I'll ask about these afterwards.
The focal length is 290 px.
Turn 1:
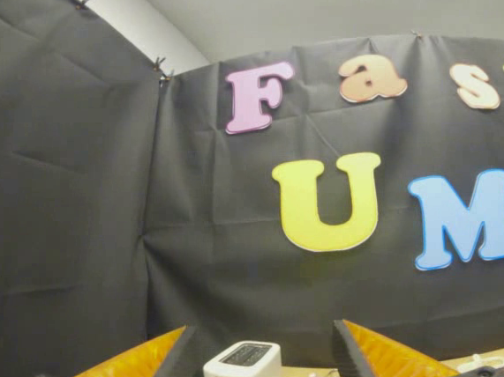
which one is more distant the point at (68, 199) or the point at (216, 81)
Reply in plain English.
I'd go with the point at (216, 81).
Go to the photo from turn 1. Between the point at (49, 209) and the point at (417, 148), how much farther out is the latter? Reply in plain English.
It's 17.1 cm farther away.
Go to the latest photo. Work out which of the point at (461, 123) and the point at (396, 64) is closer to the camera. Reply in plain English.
Pretty sure it's the point at (461, 123).
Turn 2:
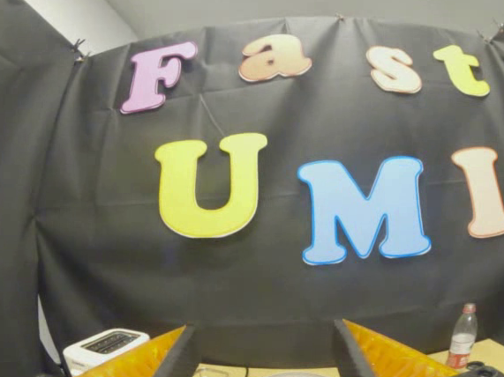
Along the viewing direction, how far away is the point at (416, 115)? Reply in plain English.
Maybe 77.8 cm.
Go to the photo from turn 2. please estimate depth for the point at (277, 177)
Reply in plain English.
The point at (277, 177) sits about 79.8 cm away.
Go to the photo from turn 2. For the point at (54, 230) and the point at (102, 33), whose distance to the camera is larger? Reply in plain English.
The more distant is the point at (102, 33).
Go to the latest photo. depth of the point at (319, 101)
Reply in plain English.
That's 84.1 cm.
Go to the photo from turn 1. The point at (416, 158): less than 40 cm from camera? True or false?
False.
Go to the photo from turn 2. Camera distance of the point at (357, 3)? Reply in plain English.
169.2 cm from the camera.
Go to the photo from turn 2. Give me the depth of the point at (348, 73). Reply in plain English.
Somewhere near 85.4 cm.
